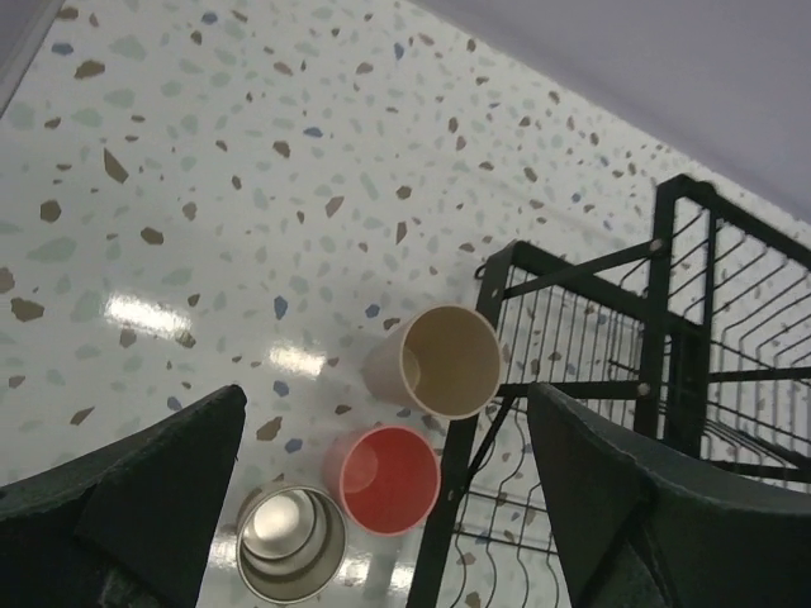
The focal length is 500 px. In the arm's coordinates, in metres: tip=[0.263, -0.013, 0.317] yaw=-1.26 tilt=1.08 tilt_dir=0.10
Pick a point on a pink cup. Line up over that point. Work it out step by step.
Pink cup: pixel (382, 475)
Spot straight below the gripper: (266, 399)
Offset right in the image ≈ 0.101 m
Offset up in the image ≈ -0.066 m
Image right, in the arm's axes = (cos(yaw), sin(yaw)) = (cos(-1.26), sin(-1.26)) = (0.306, -0.952)
Image up, in the arm's axes = (-sin(yaw), cos(yaw)) = (0.952, 0.306)
Move = offset right × image right + offset up × image up = 0.101 × (0.306, -0.952) + (-0.066) × (0.952, 0.306) = (-0.032, -0.116) m
New position = tip + move = (0.263, -0.013) + (-0.032, -0.116) = (0.231, -0.129) m
Length of the move = √((-0.032)² + (-0.116)²) = 0.120 m
Lined up before the move (within 0.02 m)? 0.120 ≥ 0.02, so no
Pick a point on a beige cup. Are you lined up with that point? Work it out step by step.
Beige cup: pixel (437, 366)
Spot straight below the gripper: (266, 399)
Offset right in the image ≈ 0.149 m
Offset up in the image ≈ 0.031 m
Image right, in the arm's axes = (cos(yaw), sin(yaw)) = (cos(-1.26), sin(-1.26)) = (0.306, -0.952)
Image up, in the arm's axes = (-sin(yaw), cos(yaw)) = (0.952, 0.306)
Move = offset right × image right + offset up × image up = 0.149 × (0.306, -0.952) + 0.031 × (0.952, 0.306) = (0.075, -0.132) m
New position = tip + move = (0.263, -0.013) + (0.075, -0.132) = (0.338, -0.145) m
Length of the move = √(0.075² + (-0.132)²) = 0.152 m
Lined up (within 0.02 m)? 0.152 ≥ 0.02, so no
